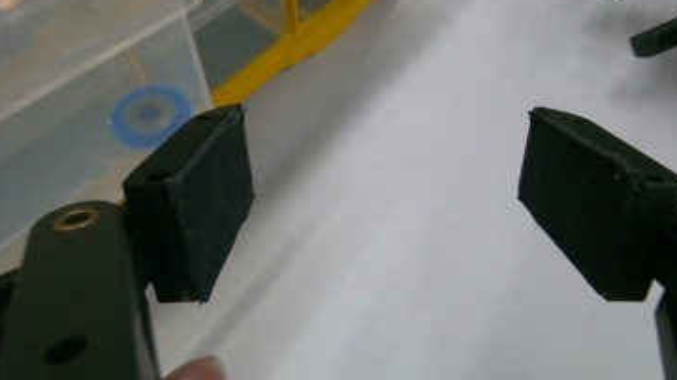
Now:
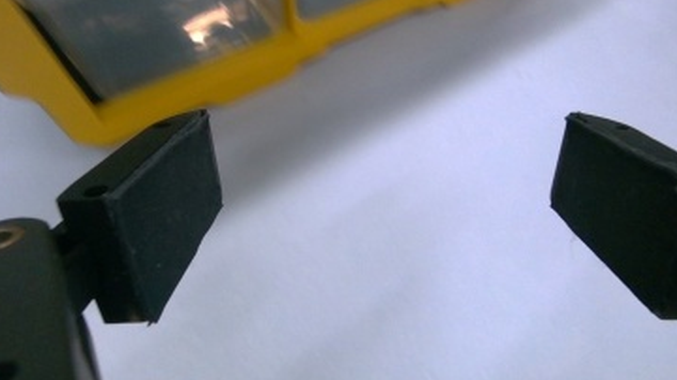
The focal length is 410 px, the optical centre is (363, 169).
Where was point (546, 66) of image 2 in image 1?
[409, 99]
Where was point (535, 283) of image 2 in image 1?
[428, 309]
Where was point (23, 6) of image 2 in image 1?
out of view
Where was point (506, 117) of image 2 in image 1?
[383, 160]
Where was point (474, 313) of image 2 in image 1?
[385, 350]
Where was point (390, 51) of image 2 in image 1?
[269, 116]
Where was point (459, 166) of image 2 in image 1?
[351, 219]
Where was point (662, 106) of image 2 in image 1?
[506, 116]
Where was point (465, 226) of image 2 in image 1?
[365, 275]
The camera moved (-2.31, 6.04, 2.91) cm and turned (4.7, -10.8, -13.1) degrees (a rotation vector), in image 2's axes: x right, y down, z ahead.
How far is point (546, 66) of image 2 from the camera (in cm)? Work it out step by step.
In image 1: (409, 99)
Lens distortion: small
Without the rotation = (409, 99) rotated by (-4.7, 10.8, 13.1) degrees = (500, 152)
Parallax in y = 152 - 66 = 86 px
Pixels from centre = 152 - 169 = -17 px
Depth = (focal length * move down - pixels from centre * move ahead) / parallax = (410 * 6.04 - (-17) * 2.91) / 86 = (2476.4 - (-49.47)) / 86 = 2525.87 / 86 = 29.4 cm
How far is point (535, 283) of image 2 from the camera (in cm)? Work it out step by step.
In image 1: (428, 309)
Lens distortion: small
Without the rotation = (428, 309) rotated by (-4.7, 10.8, 13.1) degrees = (473, 376)
Parallax in y = 376 - 283 = 93 px
Pixels from centre = 376 - 169 = 207 px
Depth = (focal length * move down - pixels from centre * move ahead) / parallax = (410 * 6.04 - 207 * 2.91) / 93 = (2476.4 - 602.37) / 93 = 1874.03 / 93 = 20.2 cm
